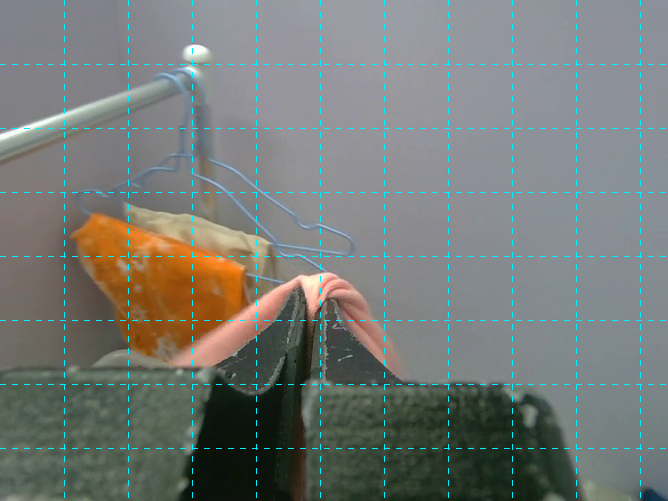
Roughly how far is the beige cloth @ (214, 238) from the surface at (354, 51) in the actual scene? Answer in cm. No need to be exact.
31 cm
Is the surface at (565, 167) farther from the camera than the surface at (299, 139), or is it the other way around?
The surface at (299, 139)
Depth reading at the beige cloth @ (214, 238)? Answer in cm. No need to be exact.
57 cm
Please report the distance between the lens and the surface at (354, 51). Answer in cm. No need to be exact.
50 cm
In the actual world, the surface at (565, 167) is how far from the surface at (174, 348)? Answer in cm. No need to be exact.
61 cm
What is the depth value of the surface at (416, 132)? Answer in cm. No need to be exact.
52 cm
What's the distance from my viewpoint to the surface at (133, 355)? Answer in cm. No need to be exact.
68 cm
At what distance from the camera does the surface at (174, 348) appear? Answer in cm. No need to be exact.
64 cm
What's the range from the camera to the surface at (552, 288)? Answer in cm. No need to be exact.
57 cm
